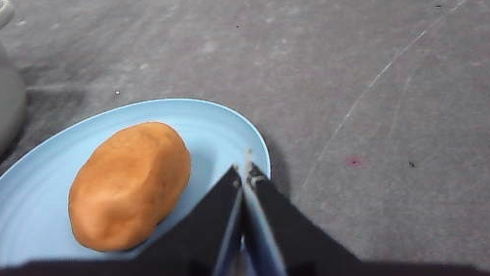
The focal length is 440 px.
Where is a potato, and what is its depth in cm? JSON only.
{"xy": [130, 185], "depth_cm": 24.5}
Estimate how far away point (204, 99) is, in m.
0.407
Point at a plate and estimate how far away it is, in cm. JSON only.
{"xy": [13, 210], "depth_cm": 30.9}
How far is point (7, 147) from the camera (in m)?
0.378
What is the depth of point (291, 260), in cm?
7.8
